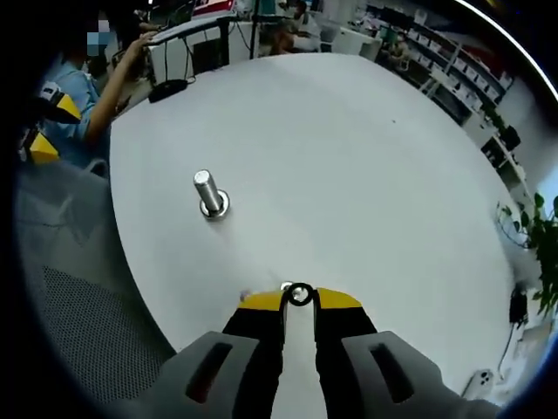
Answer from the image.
Relative to the camera, the thick metal stud at 207,194 sits at a depth of 17 cm.
Of the surface at 256,251 and the surface at 180,103, the shallower in depth is the surface at 256,251.
The surface at 251,206 lies at roughly 22 cm from the camera.
In camera coordinates, the round white table at 349,147 has a depth of 29 cm.
Measured from the camera, the surface at 292,165 is 26 cm away.
